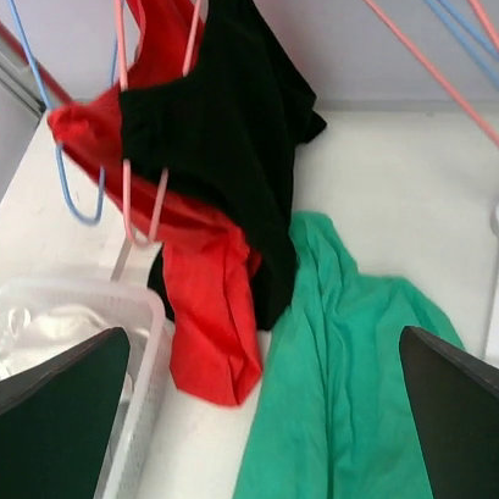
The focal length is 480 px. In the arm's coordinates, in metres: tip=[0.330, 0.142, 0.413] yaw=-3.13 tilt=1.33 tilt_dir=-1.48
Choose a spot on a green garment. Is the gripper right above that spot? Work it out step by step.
Green garment: pixel (333, 495)
Spot straight below the gripper: (380, 451)
Offset right in the picture ≈ -0.049 m
Offset up in the picture ≈ -0.040 m
Picture right, in the arm's axes = (cos(yaw), sin(yaw)) = (cos(-3.13), sin(-3.13)) = (-1.000, -0.012)
Picture up, in the arm's axes = (-sin(yaw), cos(yaw)) = (0.012, -1.000)
Move = offset right × picture right + offset up × picture up = -0.049 × (-1.000, -0.012) + (-0.040) × (0.012, -1.000) = (0.049, 0.041) m
Goal = tip + move = (0.330, 0.142) + (0.049, 0.041) = (0.379, 0.183) m
Distance to move = √(0.049² + 0.041²) = 0.064 m
Lined up (within 0.02 m)? 0.064 ≥ 0.02, so no
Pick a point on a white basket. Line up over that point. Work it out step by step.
White basket: pixel (133, 308)
Spot straight below the gripper: (380, 451)
Offset right in the picture ≈ -0.265 m
Offset up in the picture ≈ 0.165 m
Picture right, in the arm's axes = (cos(yaw), sin(yaw)) = (cos(-3.13), sin(-3.13)) = (-1.000, -0.012)
Picture up, in the arm's axes = (-sin(yaw), cos(yaw)) = (0.012, -1.000)
Move = offset right × picture right + offset up × picture up = -0.265 × (-1.000, -0.012) + 0.165 × (0.012, -1.000) = (0.267, -0.162) m
Goal = tip + move = (0.330, 0.142) + (0.267, -0.162) = (0.597, -0.020) m
Distance to move = √(0.267² + (-0.162)²) = 0.312 m
Lined up to begin with (within 0.02 m)? 0.312 ≥ 0.02, so no
